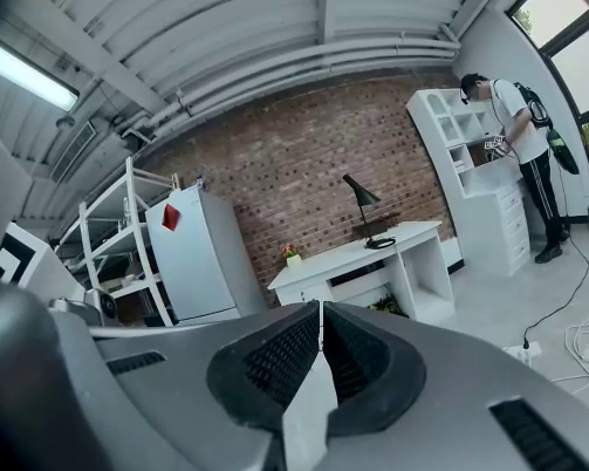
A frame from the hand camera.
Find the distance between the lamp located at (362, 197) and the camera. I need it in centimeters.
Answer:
99 cm
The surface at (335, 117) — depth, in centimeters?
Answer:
150 cm
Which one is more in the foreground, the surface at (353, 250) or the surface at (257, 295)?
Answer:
the surface at (353, 250)
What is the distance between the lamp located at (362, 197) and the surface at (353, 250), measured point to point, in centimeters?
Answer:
41 cm
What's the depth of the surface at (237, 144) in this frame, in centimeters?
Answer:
164 cm
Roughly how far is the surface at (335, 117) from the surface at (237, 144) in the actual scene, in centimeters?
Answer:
102 cm
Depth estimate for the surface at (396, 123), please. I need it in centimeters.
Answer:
142 cm
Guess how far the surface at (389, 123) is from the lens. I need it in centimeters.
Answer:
143 cm
